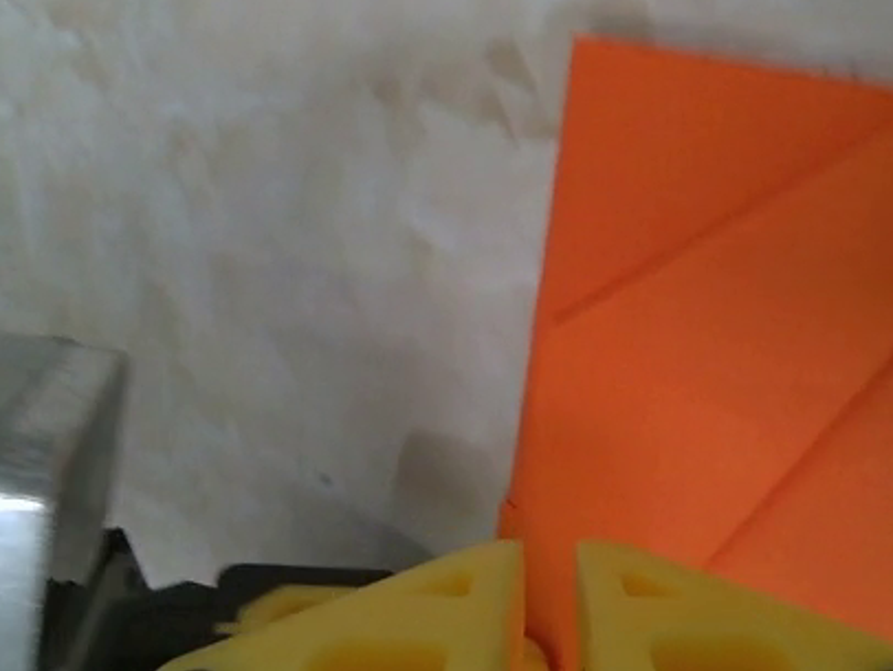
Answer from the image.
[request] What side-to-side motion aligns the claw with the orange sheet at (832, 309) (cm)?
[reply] 4.4 centimetres right.
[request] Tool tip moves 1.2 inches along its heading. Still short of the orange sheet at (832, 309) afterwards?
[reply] Yes.
